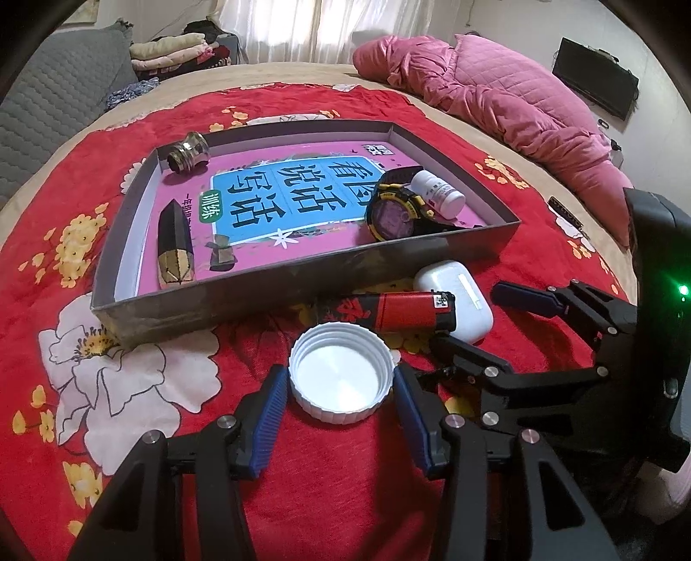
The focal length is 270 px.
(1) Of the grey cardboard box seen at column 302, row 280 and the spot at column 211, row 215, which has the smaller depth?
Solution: the grey cardboard box seen at column 302, row 280
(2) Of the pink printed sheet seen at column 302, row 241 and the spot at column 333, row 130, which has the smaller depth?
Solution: the pink printed sheet seen at column 302, row 241
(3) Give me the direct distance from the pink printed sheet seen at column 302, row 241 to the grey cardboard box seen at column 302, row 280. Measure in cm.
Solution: 4.7 cm
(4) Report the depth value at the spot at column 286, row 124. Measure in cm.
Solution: 24.8 cm
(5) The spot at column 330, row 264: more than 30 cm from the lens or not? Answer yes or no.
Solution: no
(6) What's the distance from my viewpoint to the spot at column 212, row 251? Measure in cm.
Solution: 15.7 cm
